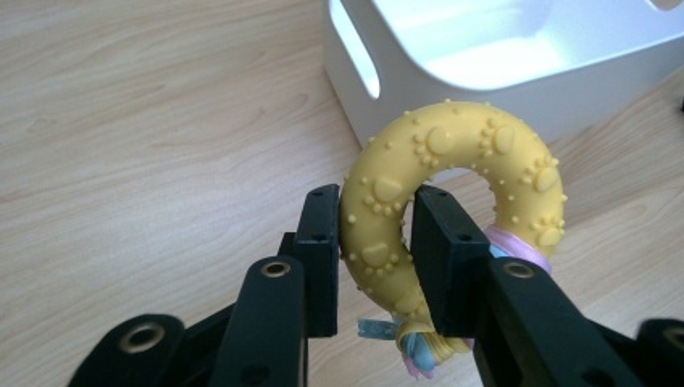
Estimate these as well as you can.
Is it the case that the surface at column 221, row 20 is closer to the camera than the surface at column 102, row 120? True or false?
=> False
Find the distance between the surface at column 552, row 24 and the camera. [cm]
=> 35.6
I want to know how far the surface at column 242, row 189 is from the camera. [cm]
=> 28.9
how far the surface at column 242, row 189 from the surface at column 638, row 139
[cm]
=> 38.0
